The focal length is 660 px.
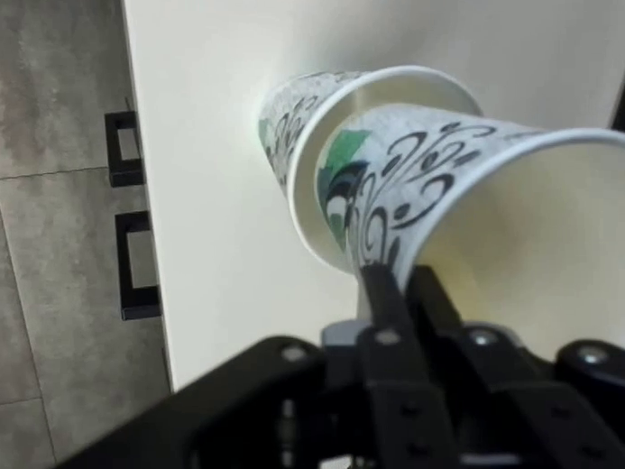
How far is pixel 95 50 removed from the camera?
3.645ft

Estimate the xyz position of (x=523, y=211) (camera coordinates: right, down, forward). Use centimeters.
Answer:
(6.8, -0.7, 21.9)

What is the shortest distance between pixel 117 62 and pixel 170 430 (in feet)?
3.700

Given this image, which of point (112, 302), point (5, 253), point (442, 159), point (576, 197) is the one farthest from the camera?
point (112, 302)

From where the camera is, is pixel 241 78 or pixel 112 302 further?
pixel 112 302

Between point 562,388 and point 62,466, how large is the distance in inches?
2.98

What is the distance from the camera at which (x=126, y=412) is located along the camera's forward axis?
53.95 inches

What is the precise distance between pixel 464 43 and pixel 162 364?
1124 millimetres

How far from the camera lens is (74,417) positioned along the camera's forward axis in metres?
1.340

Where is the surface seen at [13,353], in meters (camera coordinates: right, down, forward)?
(-0.583, 0.231, 1.253)

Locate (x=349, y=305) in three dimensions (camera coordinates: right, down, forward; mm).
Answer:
(23, 44, 413)

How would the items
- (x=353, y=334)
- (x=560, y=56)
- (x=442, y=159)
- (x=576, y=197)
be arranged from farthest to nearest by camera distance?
1. (x=560, y=56)
2. (x=576, y=197)
3. (x=442, y=159)
4. (x=353, y=334)

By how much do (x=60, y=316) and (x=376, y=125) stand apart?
1.165 metres

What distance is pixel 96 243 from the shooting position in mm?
1226

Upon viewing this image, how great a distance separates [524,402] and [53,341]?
130.1 centimetres

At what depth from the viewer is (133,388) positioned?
1.357m

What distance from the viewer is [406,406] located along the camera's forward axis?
0.099 m

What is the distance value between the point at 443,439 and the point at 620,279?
0.434 feet

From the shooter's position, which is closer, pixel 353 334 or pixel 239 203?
pixel 353 334

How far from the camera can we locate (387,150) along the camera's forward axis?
0.205m

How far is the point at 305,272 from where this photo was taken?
15.57 inches

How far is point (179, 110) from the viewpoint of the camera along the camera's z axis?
0.339m

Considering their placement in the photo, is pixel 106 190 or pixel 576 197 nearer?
pixel 576 197
